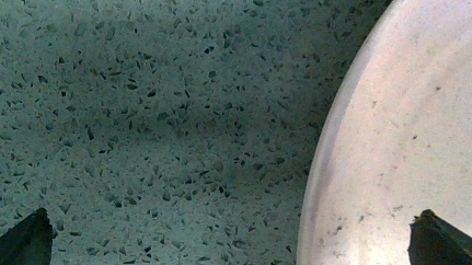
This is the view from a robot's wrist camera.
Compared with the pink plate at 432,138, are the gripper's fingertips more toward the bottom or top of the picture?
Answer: Bottom
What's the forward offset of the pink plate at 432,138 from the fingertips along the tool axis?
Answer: Roughly 1.6 in
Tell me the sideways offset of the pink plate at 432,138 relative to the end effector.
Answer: 2.6 in right
